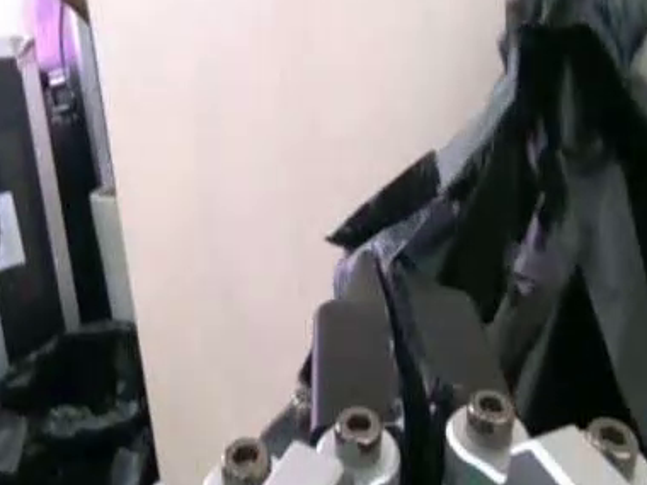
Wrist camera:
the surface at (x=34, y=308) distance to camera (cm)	108.6
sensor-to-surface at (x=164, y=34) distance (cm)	61.2
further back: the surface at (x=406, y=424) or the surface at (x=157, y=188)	surface at (x=157, y=188)
